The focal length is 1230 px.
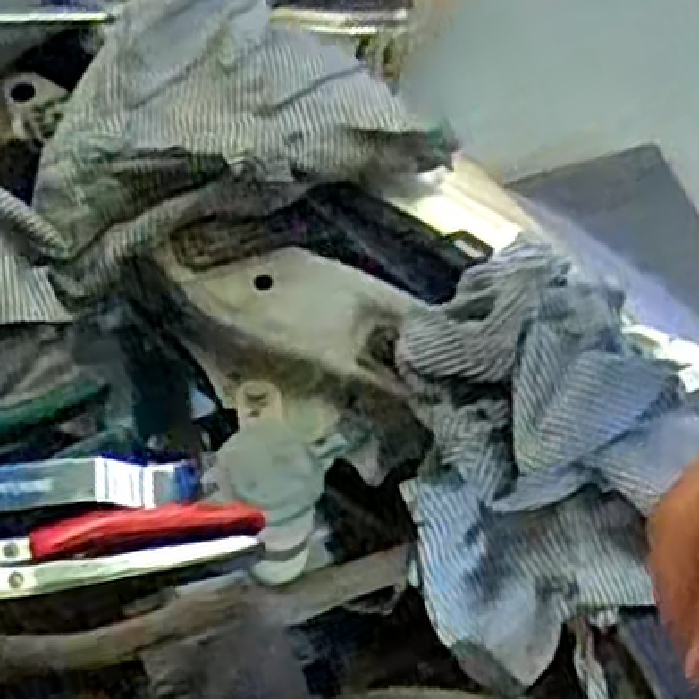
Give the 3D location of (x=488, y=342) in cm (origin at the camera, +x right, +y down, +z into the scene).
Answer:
(6.0, -0.3, 54.6)

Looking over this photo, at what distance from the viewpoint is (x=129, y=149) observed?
23.99 inches

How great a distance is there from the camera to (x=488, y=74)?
6.056 feet

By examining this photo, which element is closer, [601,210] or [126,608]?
[126,608]

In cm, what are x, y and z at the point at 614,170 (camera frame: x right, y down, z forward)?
(36.0, -24.1, 175.5)

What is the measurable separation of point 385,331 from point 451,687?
6.91 inches

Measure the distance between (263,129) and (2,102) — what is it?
0.520ft

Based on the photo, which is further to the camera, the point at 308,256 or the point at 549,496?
the point at 308,256

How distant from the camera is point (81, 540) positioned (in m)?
0.518

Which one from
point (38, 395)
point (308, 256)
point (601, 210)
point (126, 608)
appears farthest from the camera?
point (601, 210)

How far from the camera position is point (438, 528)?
0.567 metres

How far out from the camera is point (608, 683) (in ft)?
1.742

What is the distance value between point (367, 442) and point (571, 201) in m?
1.199

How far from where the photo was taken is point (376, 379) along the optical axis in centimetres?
60.2

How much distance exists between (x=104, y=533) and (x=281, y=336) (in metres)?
0.143

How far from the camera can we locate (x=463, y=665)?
0.590 metres

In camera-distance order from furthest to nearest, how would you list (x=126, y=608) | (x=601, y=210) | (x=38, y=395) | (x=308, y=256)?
(x=601, y=210) → (x=308, y=256) → (x=38, y=395) → (x=126, y=608)

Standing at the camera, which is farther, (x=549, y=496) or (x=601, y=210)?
(x=601, y=210)

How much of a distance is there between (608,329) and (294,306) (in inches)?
5.93

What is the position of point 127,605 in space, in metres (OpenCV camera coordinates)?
(-0.093, 0.108, 0.508)

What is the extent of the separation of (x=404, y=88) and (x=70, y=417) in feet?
4.070

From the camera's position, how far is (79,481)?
1.729 feet

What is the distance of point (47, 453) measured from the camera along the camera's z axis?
1.806 feet
